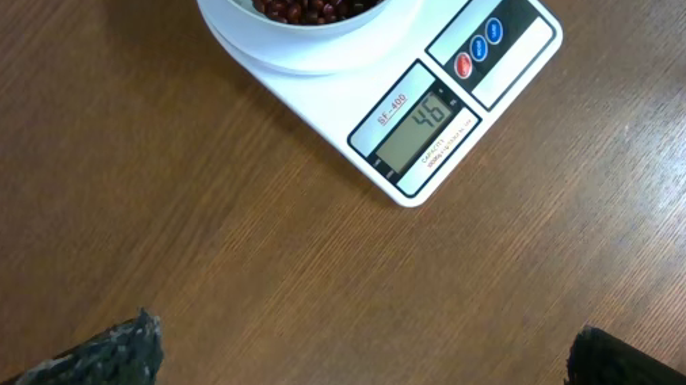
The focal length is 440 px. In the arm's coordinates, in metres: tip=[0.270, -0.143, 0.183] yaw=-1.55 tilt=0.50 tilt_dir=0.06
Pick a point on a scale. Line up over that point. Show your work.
Scale: at (403, 87)
Where the gripper would land: (377, 256)
Error right in the image ≈ 0.015 m
Error up in the image ≈ 0.106 m
Image right, in the arm's axes = (cos(yaw), sin(yaw)) = (cos(-1.55), sin(-1.55)) = (0.021, -1.000)
Image up, in the arm's axes = (-sin(yaw), cos(yaw)) = (1.000, 0.021)
Move = error right * image right + error up * image up = 0.015 * (0.021, -1.000) + 0.106 * (1.000, 0.021) = (0.106, -0.013) m
New position = tip + move = (0.270, -0.143) + (0.106, -0.013) = (0.376, -0.156) m
Distance to move = sqrt(0.106^2 + (-0.013)^2) = 0.107 m
Lined up before the move (within 0.02 m)? 0.107 >= 0.02, so no
